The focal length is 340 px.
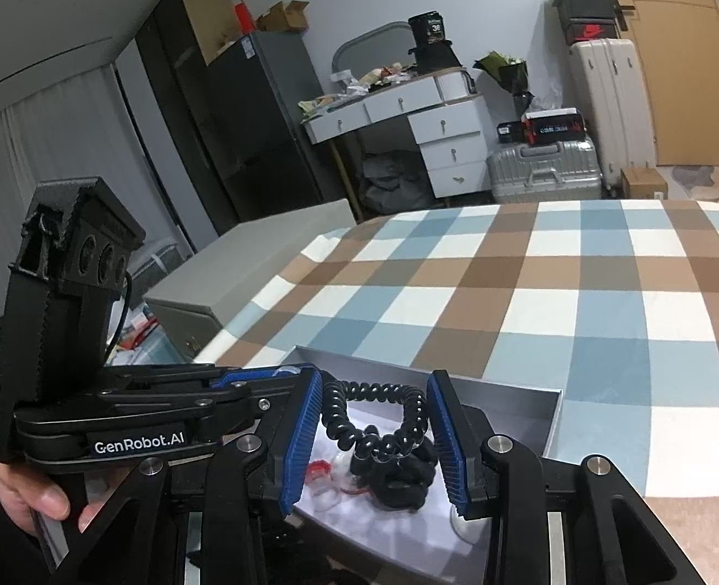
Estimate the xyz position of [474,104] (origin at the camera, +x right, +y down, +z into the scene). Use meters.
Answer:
(0.520, -0.867, 1.322)

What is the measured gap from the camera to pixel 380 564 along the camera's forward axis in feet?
0.463

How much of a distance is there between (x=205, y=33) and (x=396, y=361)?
8.582 feet

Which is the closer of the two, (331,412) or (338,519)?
(331,412)

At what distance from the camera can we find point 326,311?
0.401m

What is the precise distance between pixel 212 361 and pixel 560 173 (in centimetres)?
131.7

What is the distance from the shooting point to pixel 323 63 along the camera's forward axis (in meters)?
1.895

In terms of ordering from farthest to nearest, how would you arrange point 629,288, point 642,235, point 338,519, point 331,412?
point 642,235
point 629,288
point 338,519
point 331,412

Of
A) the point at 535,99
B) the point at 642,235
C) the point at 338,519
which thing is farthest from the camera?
the point at 535,99

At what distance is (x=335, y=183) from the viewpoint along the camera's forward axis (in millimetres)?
2080

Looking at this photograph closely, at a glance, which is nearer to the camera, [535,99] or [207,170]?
[535,99]

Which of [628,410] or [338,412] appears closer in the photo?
[338,412]

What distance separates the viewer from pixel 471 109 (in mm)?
1340

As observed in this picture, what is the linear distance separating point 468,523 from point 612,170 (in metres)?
1.561

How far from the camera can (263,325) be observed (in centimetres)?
43.4

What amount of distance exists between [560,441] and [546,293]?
0.505 ft

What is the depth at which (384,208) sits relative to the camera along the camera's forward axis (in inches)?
74.95

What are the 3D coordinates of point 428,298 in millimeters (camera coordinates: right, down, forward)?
(72, 7, 345)

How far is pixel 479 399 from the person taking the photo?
0.160 m

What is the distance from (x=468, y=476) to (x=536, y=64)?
204.8 cm

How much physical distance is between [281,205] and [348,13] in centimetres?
139.3

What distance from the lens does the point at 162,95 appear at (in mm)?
2121

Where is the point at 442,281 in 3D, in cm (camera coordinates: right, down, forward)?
(9.1, -1.2, 36.3)
